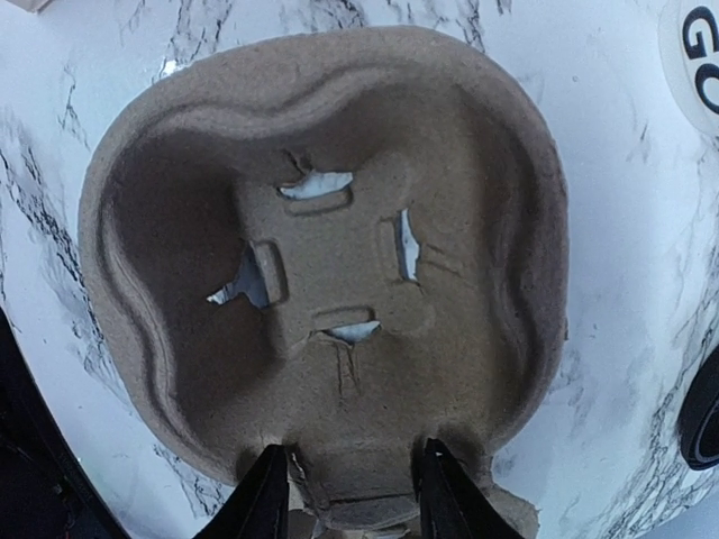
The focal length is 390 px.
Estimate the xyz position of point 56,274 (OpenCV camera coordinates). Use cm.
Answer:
(-11.1, 0.3, 11.8)

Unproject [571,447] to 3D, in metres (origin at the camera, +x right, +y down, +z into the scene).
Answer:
(0.098, 0.080, 0.139)

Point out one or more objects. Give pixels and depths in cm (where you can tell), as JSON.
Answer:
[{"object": "brown pulp cup carrier", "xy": [326, 258], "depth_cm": 11.6}, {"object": "white cup", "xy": [697, 45]}]

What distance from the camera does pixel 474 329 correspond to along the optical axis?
9.4 cm

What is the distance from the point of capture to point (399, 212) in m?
0.111

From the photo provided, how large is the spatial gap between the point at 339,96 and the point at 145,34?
84 mm

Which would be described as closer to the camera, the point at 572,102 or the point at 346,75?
the point at 346,75

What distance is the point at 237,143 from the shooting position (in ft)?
0.239

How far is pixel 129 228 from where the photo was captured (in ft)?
0.246

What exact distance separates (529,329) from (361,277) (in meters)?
0.055

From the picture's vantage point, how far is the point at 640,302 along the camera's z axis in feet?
0.399

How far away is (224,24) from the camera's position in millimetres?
97

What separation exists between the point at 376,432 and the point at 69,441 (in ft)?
0.518

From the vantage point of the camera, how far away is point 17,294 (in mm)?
120

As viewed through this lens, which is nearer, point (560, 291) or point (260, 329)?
point (560, 291)

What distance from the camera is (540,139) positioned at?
63 millimetres

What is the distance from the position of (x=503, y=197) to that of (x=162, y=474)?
0.172m

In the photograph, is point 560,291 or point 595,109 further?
point 595,109
